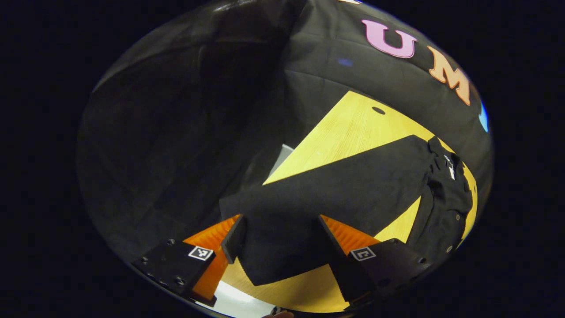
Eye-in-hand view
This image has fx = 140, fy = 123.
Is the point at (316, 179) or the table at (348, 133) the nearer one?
the point at (316, 179)
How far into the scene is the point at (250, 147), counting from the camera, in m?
0.634 m
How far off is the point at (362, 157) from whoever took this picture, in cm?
19.8 cm
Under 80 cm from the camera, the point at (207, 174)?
yep
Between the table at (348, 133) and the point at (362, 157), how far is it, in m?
0.069 m
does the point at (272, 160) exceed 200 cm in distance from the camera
nope
